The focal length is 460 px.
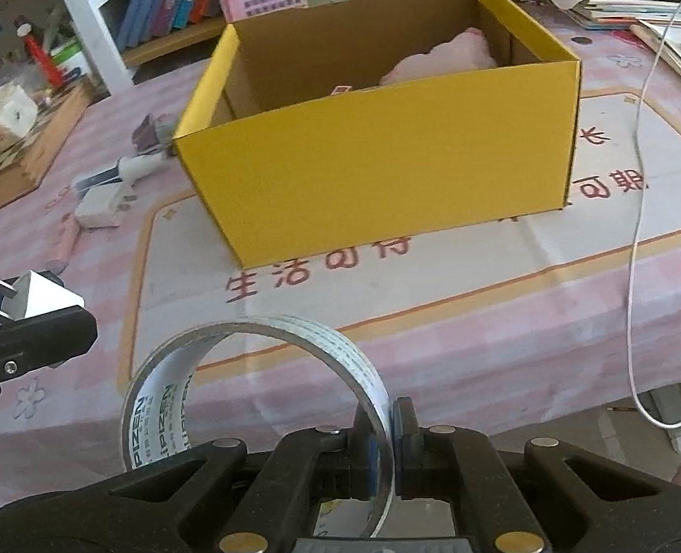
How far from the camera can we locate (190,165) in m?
0.266

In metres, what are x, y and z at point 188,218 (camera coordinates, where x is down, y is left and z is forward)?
(-0.052, 0.135, 0.403)

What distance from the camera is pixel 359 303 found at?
0.301m

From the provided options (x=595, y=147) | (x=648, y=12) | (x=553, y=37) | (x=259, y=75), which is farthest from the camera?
(x=648, y=12)

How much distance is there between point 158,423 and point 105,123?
0.640 meters

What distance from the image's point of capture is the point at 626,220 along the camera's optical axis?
11.59 inches

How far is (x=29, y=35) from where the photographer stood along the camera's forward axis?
1.991ft

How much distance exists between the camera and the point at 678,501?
2.10 inches

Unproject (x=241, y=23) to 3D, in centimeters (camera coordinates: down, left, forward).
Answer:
(-23.8, 9.7, 39.2)

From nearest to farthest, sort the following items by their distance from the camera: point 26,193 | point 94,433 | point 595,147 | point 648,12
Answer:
point 94,433
point 595,147
point 648,12
point 26,193

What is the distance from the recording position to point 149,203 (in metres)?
0.438

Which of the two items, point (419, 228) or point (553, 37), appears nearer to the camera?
point (553, 37)

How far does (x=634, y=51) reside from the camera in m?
0.455

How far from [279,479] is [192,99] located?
0.271 m

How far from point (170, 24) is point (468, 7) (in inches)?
21.98

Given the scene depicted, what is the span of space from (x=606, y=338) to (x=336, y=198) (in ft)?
0.639

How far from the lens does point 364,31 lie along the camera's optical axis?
0.401 metres

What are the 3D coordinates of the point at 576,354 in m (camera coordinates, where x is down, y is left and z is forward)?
(0.049, -0.150, 0.271)

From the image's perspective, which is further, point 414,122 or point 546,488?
point 414,122

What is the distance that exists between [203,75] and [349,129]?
0.132m

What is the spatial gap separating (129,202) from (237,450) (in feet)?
1.378

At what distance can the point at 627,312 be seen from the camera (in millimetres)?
255

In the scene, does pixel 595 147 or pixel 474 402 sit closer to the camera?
pixel 474 402
